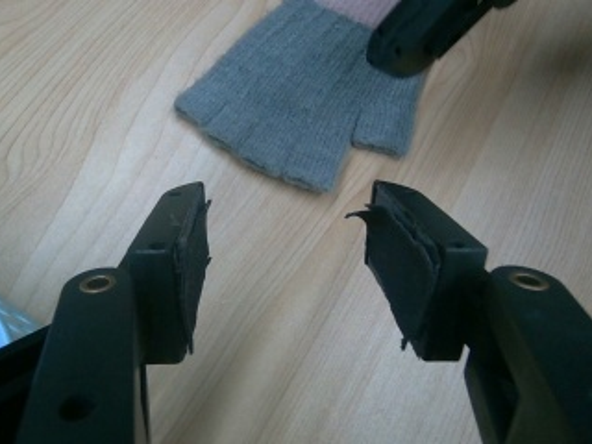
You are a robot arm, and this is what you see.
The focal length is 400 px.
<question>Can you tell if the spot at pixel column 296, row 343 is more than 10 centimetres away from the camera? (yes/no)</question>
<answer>yes</answer>
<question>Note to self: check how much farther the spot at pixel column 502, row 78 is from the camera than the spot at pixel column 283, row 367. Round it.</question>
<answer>By about 7 centimetres.</answer>
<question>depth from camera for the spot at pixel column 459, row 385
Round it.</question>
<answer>I'd estimate 18 centimetres.</answer>
